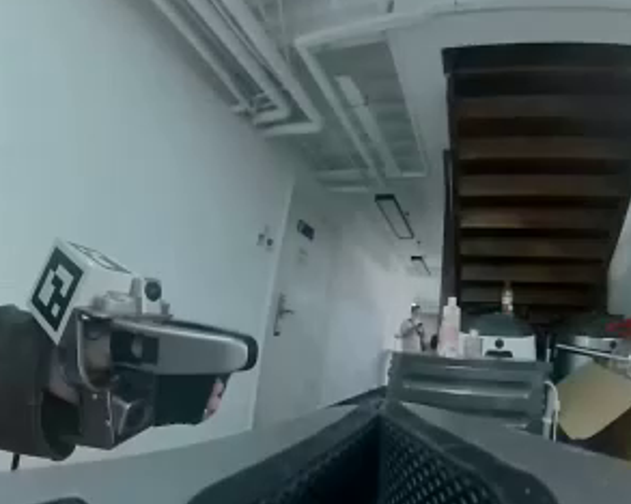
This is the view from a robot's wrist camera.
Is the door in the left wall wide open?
No, the door is closed.

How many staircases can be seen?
There is one staircase.

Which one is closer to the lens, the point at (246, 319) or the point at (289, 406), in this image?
The point at (246, 319).

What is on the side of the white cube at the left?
A black and white square marker

